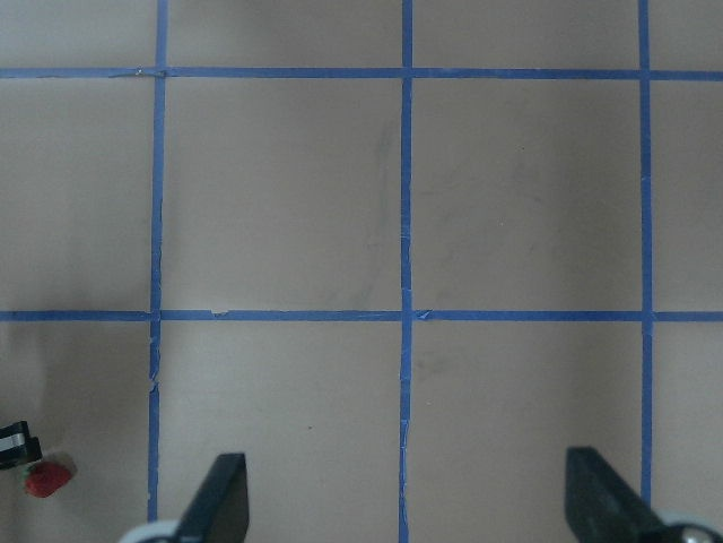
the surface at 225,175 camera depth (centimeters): 51.0
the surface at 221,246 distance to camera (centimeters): 50.9
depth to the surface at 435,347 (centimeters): 51.0
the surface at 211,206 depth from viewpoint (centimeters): 50.9
